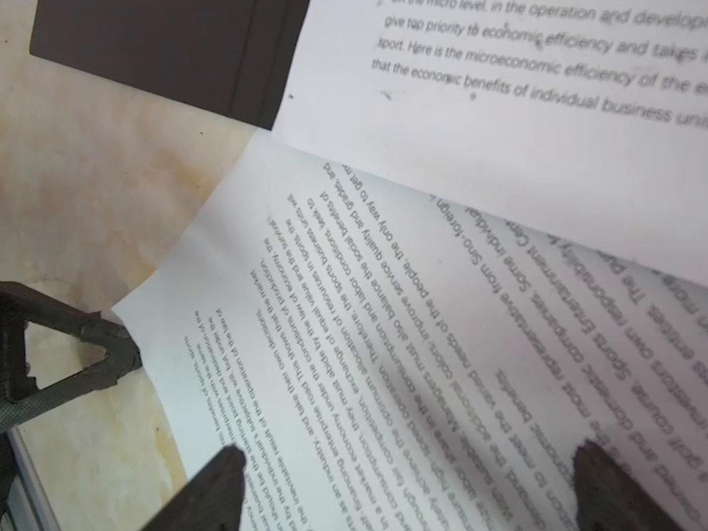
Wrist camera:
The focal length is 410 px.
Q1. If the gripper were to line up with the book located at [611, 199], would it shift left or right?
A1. right

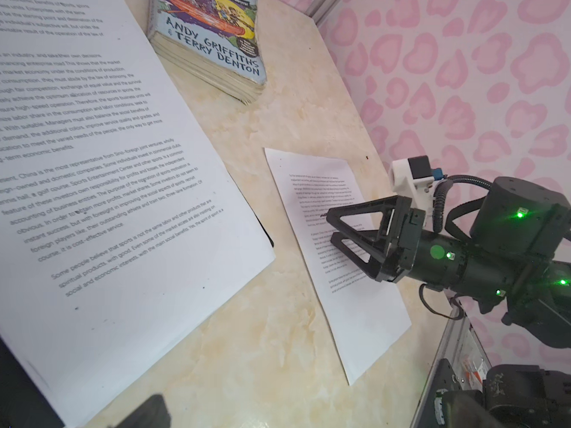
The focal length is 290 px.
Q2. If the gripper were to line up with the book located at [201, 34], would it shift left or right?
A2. left

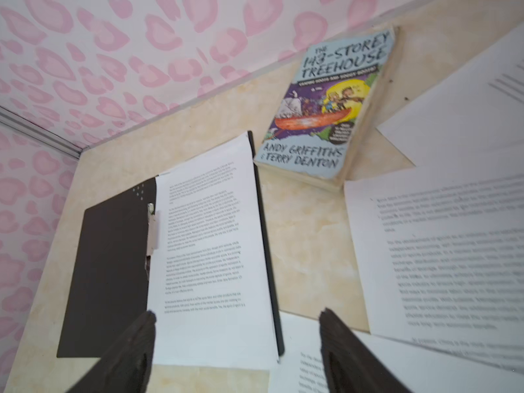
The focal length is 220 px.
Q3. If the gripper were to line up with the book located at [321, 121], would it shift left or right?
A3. right

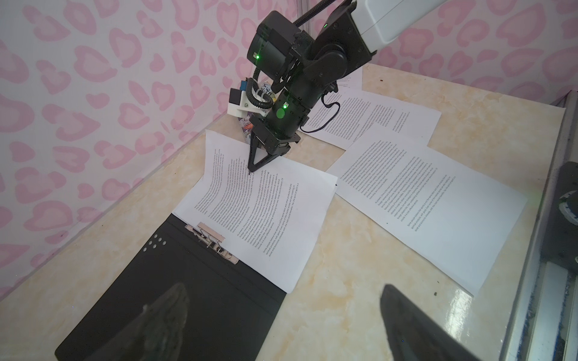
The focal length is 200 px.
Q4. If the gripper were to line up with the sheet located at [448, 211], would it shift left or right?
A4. right

